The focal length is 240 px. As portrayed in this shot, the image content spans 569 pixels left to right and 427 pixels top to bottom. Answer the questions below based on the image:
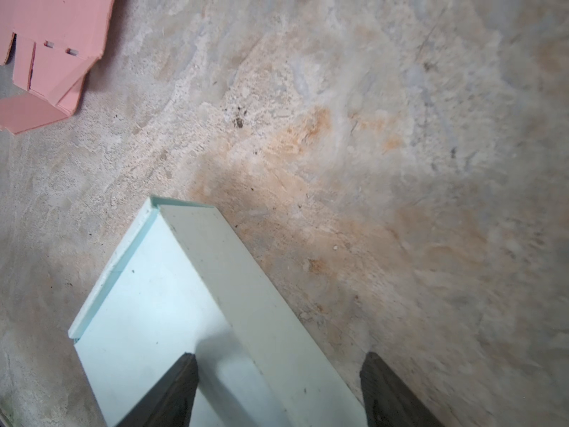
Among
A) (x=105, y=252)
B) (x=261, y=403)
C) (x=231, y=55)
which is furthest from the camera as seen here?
(x=105, y=252)

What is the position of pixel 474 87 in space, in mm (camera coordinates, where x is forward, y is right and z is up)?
(94, 69, 43)

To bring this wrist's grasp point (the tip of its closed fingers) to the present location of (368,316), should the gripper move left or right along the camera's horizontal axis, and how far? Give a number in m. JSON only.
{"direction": "right", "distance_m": 0.042}

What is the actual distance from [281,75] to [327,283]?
3.93 inches

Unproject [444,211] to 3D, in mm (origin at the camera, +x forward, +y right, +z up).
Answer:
(96, 61, 0)

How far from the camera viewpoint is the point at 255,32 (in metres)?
0.13

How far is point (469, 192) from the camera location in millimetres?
93

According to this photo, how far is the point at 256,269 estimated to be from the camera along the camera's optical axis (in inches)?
4.82

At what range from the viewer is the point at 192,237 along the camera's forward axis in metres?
0.10

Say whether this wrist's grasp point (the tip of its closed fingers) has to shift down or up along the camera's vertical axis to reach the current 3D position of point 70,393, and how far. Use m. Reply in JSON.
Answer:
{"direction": "down", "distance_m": 0.099}

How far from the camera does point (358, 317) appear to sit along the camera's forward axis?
10.6 cm

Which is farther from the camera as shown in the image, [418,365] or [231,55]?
[231,55]

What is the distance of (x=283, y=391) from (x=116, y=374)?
0.09 metres

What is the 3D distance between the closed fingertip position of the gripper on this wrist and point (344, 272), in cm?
4.8

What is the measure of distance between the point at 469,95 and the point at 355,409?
0.12m

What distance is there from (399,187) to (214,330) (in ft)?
0.30

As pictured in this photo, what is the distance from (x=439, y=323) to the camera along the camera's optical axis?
94 millimetres

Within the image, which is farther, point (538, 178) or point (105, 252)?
point (105, 252)

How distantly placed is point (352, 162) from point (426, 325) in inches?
2.75

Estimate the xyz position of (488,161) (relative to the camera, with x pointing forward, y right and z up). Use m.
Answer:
(0.091, 0.073, 0.017)

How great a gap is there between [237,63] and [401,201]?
0.11 meters

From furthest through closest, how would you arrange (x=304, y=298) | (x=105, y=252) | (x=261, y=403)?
(x=105, y=252), (x=304, y=298), (x=261, y=403)

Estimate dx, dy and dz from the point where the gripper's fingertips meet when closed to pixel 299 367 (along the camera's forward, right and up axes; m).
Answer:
(0.004, 0.011, -0.002)

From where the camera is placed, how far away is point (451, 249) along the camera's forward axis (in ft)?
0.31

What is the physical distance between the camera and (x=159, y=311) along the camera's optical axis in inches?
3.90

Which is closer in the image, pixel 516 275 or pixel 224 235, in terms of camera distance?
pixel 516 275

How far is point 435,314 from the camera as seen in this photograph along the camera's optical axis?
0.10 meters
